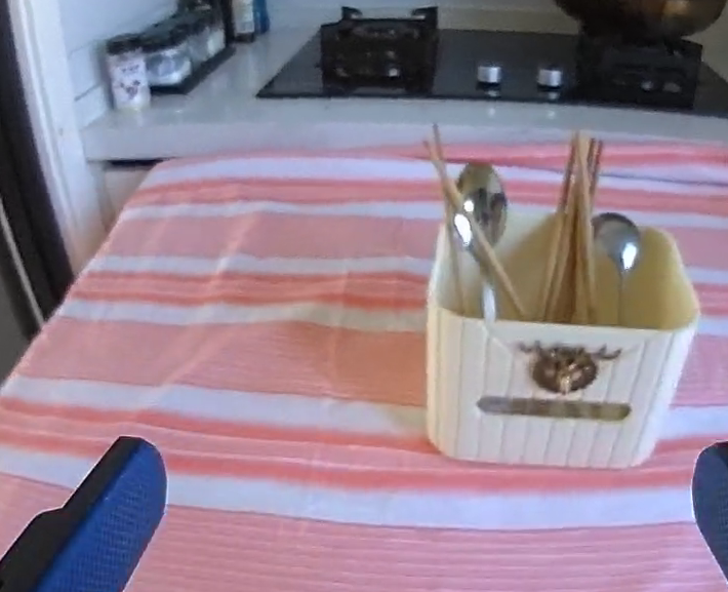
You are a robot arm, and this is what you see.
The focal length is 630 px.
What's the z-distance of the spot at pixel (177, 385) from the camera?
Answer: 478 millimetres.
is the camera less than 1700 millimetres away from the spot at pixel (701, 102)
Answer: Yes.
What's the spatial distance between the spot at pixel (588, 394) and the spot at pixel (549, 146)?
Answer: 447 millimetres.
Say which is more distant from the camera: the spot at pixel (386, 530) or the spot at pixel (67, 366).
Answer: The spot at pixel (67, 366).
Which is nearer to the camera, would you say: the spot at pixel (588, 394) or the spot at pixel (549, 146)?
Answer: The spot at pixel (588, 394).
